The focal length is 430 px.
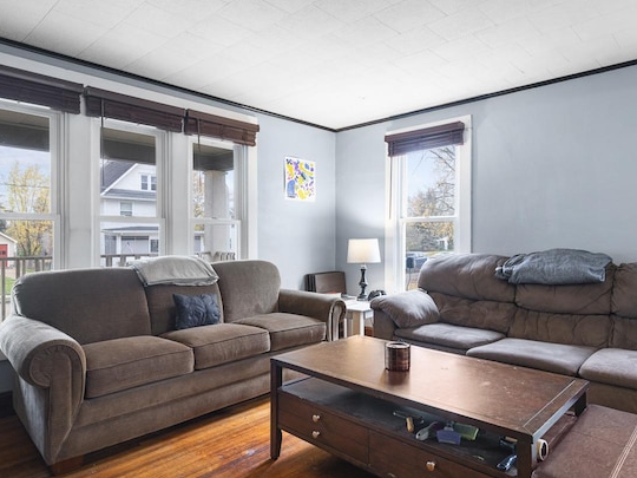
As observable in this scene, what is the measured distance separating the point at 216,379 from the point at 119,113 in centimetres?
215

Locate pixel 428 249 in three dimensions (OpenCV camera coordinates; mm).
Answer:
(1104, 107, 4295)

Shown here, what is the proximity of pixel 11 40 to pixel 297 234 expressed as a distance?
2.82 meters

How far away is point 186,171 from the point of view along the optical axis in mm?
3803

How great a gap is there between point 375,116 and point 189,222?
218cm

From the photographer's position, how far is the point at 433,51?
298cm

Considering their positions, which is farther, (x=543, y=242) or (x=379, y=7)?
(x=543, y=242)

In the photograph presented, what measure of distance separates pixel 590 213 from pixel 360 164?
2326mm

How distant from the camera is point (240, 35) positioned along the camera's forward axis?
2.79 meters

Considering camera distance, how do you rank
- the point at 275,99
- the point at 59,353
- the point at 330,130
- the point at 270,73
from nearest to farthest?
1. the point at 59,353
2. the point at 270,73
3. the point at 275,99
4. the point at 330,130

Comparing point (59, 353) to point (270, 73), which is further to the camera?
point (270, 73)

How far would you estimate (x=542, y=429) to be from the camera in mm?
1396

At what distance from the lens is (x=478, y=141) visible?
3.88 meters

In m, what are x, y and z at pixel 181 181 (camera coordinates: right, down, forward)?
(-1.19, -0.50, 3.76)

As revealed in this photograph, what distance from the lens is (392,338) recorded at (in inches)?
128

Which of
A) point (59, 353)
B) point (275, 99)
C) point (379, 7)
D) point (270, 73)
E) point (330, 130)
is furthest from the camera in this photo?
point (330, 130)

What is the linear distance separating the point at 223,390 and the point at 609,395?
7.18 ft

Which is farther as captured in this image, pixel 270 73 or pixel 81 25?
pixel 270 73

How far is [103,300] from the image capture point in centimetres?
281

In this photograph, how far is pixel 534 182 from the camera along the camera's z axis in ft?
11.6

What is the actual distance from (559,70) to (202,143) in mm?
3006

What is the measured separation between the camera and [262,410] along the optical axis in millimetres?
2822

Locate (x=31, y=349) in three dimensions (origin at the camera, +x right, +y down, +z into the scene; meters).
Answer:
(-1.29, 0.50, 1.95)
